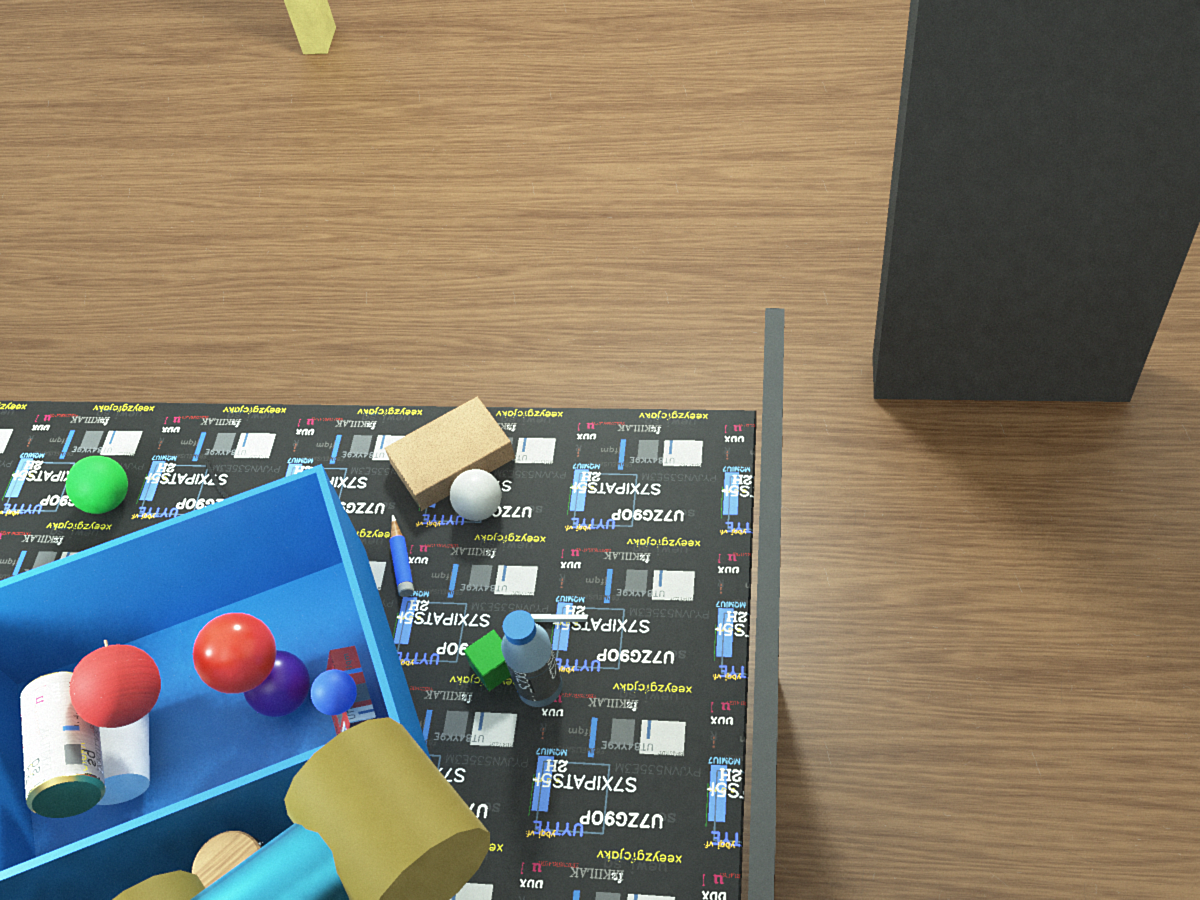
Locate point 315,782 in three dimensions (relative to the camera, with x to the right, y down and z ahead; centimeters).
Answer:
(-19.9, 23.3, 89.5)

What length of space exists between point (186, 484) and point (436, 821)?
0.760 meters

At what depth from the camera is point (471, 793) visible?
4.087 feet

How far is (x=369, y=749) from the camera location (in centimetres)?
90.4

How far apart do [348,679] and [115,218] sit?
202.4 cm

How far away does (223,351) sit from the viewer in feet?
8.597

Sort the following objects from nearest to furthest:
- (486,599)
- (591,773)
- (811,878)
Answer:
(591,773) < (486,599) < (811,878)

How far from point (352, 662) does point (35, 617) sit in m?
0.330

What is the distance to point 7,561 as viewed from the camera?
146.3 cm

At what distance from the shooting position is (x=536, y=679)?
1.238 metres

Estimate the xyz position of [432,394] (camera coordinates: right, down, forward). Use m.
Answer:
(-0.328, -0.109, 2.497)

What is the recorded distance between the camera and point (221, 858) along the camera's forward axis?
1087 mm

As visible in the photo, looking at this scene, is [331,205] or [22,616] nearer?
[22,616]

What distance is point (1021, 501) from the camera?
87.40 inches

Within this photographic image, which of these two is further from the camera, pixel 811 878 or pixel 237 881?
pixel 811 878

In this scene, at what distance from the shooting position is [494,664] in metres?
1.281

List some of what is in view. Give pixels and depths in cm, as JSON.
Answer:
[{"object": "bottle", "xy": [530, 660], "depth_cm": 120.9}]

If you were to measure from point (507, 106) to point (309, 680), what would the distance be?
77.06 inches
